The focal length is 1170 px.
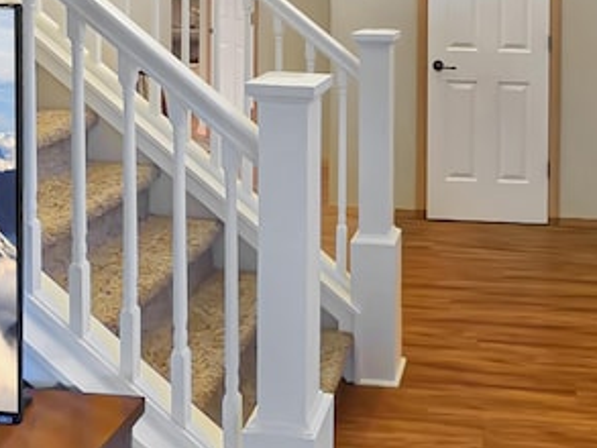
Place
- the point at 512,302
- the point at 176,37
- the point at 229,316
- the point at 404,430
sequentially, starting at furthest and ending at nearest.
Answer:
1. the point at 176,37
2. the point at 512,302
3. the point at 404,430
4. the point at 229,316

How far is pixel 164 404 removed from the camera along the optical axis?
2372 mm

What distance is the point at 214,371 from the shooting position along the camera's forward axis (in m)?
3.01

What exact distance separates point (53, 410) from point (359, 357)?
181 cm

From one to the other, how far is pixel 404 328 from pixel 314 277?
2.41 metres

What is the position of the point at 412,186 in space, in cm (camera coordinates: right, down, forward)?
(65, -22, 664)

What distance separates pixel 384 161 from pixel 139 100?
848mm

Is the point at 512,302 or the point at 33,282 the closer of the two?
the point at 33,282

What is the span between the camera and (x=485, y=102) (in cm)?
650

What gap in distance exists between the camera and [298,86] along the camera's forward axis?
6.91 feet

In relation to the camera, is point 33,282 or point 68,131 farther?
point 68,131

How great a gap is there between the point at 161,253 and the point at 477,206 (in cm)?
344

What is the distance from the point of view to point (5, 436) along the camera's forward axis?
212cm

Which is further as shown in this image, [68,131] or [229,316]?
[68,131]

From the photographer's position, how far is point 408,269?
5.57 metres

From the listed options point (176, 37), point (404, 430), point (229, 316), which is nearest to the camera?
point (229, 316)

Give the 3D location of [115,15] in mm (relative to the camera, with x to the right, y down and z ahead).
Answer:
(-350, -399, 2223)

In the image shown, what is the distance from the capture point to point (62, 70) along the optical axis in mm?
3871

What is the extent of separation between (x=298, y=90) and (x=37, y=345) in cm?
75

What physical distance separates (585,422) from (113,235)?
1.56 meters

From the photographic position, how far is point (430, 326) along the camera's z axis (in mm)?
4621

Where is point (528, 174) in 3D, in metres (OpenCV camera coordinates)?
(1.30, -0.28, 6.51)

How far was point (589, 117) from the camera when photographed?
6.41 meters
